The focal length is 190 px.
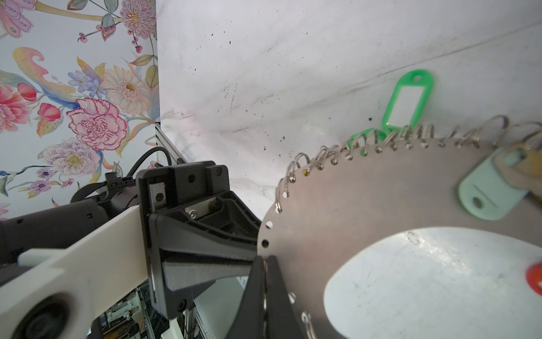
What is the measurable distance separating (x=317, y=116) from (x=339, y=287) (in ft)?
0.622

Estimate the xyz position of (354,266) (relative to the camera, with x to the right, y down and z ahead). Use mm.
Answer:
(99, 108, 206)

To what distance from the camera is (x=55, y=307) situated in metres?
0.083

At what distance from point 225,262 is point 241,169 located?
222 mm

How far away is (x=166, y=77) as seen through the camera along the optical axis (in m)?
0.514

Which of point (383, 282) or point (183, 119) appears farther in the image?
point (183, 119)

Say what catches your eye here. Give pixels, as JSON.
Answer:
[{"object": "stiff keyring", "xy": [381, 199]}]

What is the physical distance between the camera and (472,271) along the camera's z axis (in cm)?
13.8

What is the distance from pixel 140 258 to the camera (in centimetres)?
13.2

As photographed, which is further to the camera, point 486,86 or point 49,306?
point 486,86

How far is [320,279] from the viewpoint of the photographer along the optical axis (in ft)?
0.336

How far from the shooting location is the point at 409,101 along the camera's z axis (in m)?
0.140

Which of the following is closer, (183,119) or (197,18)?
(197,18)

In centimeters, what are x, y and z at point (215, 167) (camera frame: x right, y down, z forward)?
(-4.2, 0.6, 16.4)

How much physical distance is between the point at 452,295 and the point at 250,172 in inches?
9.76

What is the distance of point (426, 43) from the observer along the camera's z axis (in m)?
0.136

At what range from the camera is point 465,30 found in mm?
122

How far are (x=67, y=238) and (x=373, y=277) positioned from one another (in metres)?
0.277
